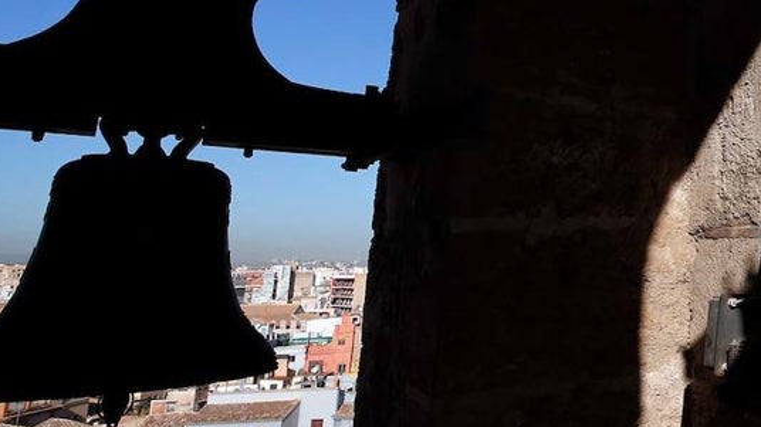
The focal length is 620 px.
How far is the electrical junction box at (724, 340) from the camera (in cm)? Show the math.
Edge pixels: (729, 295), (720, 375)
Real span ≈ 12.5 cm
Span in pixels = √((729 − 720)² + (375 − 295)²) = 81 px
Depth = focal length × real span / span in pixels = 620 × 12.5 / 81 = 95.7 cm
